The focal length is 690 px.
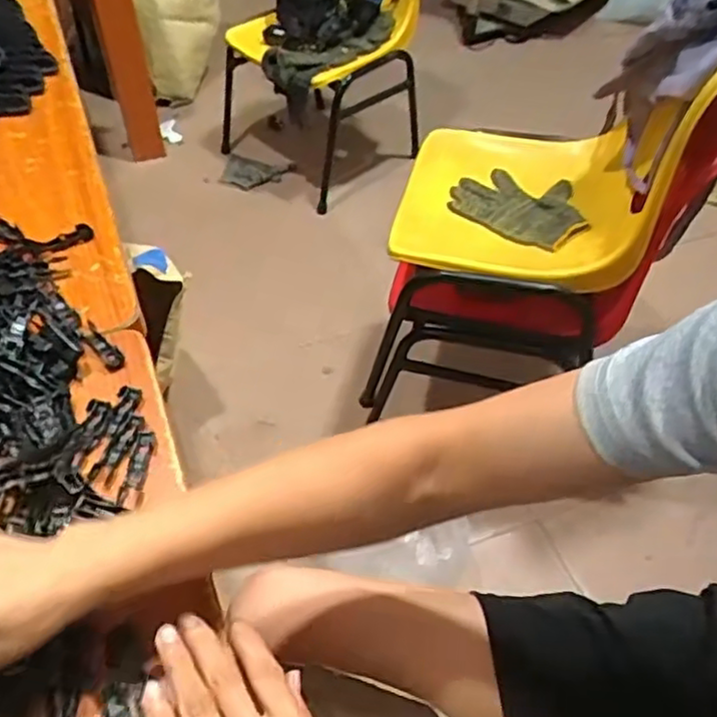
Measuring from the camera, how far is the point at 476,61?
2.716m

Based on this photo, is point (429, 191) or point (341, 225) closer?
point (429, 191)

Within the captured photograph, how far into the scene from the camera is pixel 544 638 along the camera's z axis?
1.617ft

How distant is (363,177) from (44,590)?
162.3cm

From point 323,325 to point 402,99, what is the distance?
1049mm

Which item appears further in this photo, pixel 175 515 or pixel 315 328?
pixel 315 328

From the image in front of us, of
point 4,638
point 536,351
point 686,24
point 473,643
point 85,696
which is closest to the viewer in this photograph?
point 4,638

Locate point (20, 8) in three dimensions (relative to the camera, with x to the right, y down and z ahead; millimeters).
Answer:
(-458, -474, 932)

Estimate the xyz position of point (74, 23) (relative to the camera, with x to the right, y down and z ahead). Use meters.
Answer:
(-0.865, -1.021, 2.096)

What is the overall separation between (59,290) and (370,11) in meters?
1.458

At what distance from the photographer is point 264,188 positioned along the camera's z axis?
1.777m

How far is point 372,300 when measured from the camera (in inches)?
57.41

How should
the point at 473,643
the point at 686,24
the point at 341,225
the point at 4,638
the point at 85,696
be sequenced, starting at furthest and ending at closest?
1. the point at 341,225
2. the point at 686,24
3. the point at 473,643
4. the point at 85,696
5. the point at 4,638

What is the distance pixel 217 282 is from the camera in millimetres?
1537

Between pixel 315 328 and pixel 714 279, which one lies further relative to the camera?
pixel 714 279

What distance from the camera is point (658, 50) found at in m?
0.894

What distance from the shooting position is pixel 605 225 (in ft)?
3.283

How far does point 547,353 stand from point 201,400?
0.611 metres

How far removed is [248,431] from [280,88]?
2.828 feet

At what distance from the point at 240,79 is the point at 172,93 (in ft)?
1.255

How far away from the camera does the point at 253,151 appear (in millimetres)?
1947

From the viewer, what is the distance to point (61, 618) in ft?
1.076

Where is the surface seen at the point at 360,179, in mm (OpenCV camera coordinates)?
(4, -473, 1821)
